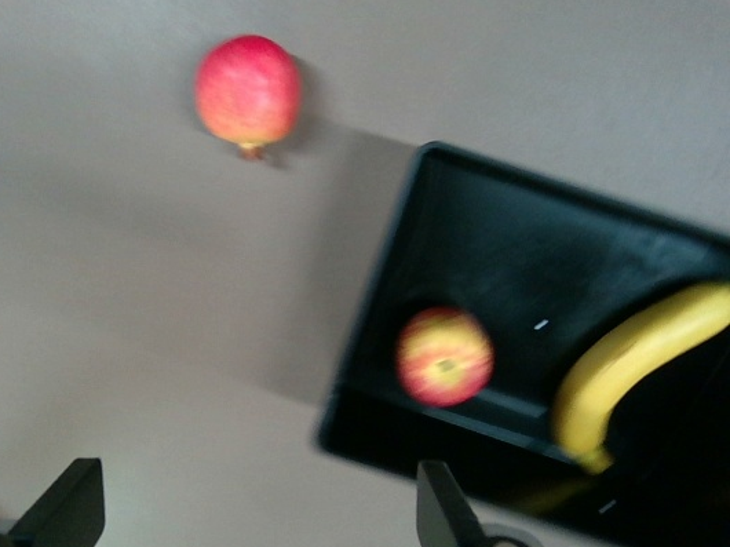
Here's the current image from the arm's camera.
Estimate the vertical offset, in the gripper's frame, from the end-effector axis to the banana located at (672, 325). Looks like 1.1cm up.
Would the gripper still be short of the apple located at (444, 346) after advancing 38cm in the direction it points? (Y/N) N
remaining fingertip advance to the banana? It's 24.4cm.
